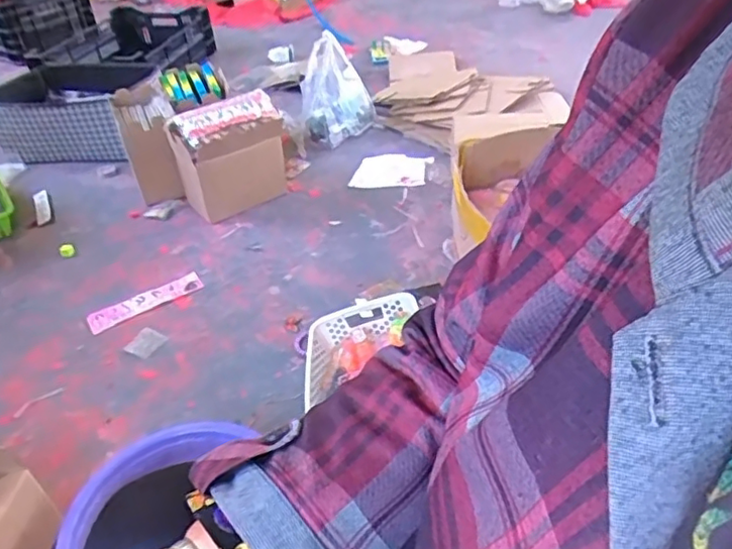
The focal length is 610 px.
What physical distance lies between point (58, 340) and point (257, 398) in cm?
43.8

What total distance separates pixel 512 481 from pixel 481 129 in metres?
1.50

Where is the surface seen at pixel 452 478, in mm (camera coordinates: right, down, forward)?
(38, 90, 268)

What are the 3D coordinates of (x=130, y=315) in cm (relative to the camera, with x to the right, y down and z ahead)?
(-48.8, 8.5, 125.9)

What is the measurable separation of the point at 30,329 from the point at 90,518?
1.942ft

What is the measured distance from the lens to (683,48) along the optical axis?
21.4cm

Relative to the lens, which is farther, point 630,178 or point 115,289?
point 115,289

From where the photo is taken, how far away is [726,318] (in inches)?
5.87

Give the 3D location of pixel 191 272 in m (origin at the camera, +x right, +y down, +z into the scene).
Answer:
(-0.388, -0.003, 1.348)

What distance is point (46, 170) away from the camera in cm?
183.2

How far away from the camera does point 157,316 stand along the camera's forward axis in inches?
49.05

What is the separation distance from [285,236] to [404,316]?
49.7cm

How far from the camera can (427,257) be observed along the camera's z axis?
52.84 inches

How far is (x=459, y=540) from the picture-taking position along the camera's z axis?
249 millimetres

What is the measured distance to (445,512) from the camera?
26.6 centimetres

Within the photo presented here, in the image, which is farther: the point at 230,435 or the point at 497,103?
the point at 497,103

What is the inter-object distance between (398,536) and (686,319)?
0.768 feet

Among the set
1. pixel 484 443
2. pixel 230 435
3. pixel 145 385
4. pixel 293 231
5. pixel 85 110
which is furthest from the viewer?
pixel 85 110

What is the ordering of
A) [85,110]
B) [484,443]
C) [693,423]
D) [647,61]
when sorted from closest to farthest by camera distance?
[693,423], [647,61], [484,443], [85,110]

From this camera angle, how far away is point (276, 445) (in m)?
0.35

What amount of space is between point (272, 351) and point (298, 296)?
161 mm

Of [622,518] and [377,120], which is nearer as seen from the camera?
[622,518]

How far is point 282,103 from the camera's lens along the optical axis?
1.98m
